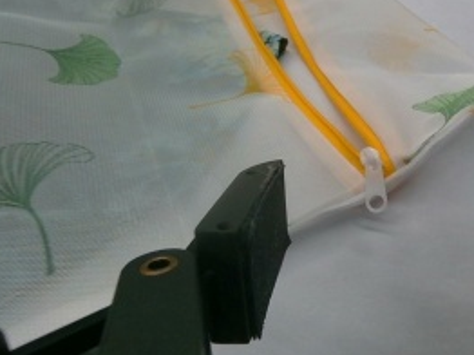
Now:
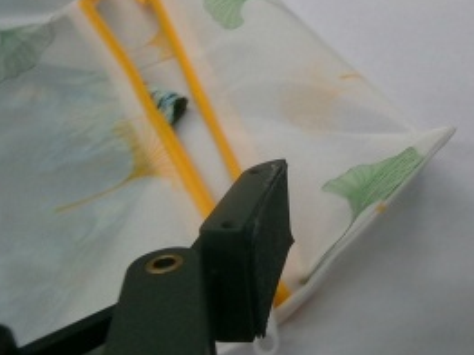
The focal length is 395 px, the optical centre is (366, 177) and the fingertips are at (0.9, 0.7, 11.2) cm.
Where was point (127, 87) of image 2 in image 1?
[240, 26]
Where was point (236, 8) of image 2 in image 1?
out of view
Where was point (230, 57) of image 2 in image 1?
[325, 11]
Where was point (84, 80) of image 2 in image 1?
[200, 20]
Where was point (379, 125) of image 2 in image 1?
[455, 68]
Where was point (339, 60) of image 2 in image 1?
[416, 19]
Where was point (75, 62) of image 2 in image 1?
[193, 6]
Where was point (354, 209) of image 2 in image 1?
[445, 115]
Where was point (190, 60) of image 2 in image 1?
[290, 12]
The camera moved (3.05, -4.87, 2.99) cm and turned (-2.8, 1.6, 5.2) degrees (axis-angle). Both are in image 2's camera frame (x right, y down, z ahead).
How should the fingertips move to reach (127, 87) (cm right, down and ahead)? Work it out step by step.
Match in image 1: (240, 26)
Lens distortion: small
With the camera's turn undone = (240, 26) rotated by (2.8, -1.6, -5.2) degrees = (211, 15)
Shift in x = 211 − 127 = 84 px
Pixels from centre = 211 − 366 = -155 px
Depth = (focal length × move right − pixels from centre × move ahead) ÷ shift = (395 × 3.05 − (-155) × 2.99) ÷ 84 = (1204.75 − (-463.45)) ÷ 84 = 1668.2 ÷ 84 = 19.9 cm
Right of the camera = (x − centre x) × depth ÷ focal length = (127 − 366) × 19.9 ÷ 395 = -12.0 cm
Down from the camera = (y − centre y) × depth ÷ focal length = (87 − 177) × 19.9 ÷ 395 = -4.5 cm
From the fingertips = (right, down, depth) − fingertips = (-12.0, -4.5, 19.9) − (0.9, 0.7, 11.2) = (-12.9, -5.2, 8.7) cm
Between the fingers? no
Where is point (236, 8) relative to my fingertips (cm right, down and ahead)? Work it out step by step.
Match in image 1: out of view, so can't triangulate
Estimated depth ≈ 22.8 cm
Right of the camera = (x − centre x) × depth ÷ focal length = (236 − 366) × 22.8 ÷ 395 = -7.5 cm
Down from the camera = (y − centre y) × depth ÷ focal length = (8 − 177) × 22.8 ÷ 395 = -9.8 cm
From the fingertips = (right, down, depth) − fingertips = (-7.5, -9.8, 22.8) − (0.9, 0.7, 11.2) = (-8.4, -10.5, 11.6) cm
Between the fingers? no
